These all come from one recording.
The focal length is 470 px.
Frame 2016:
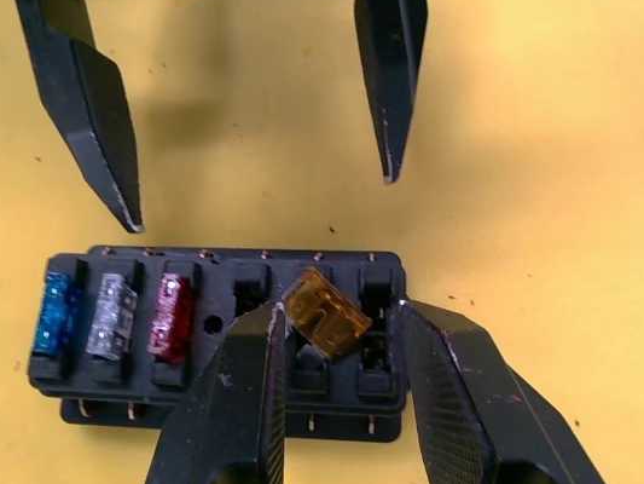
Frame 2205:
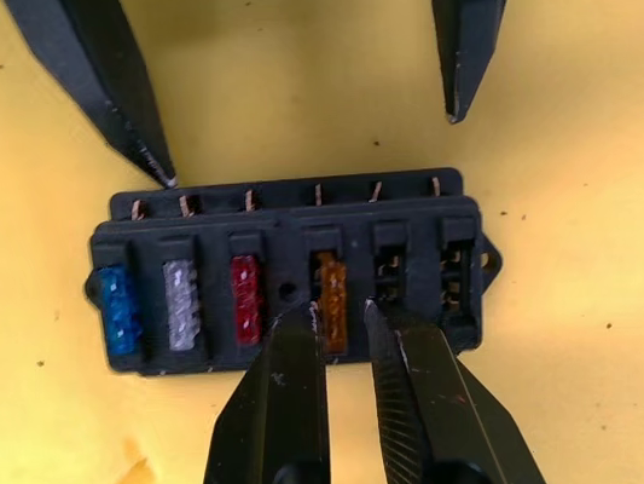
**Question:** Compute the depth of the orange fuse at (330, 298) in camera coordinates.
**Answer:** 108 millimetres.

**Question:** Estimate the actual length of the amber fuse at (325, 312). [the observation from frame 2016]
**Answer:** 20 millimetres.

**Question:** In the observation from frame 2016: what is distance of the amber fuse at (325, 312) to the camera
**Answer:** 111 millimetres.

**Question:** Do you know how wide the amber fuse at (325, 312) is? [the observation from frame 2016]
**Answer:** 14 millimetres.

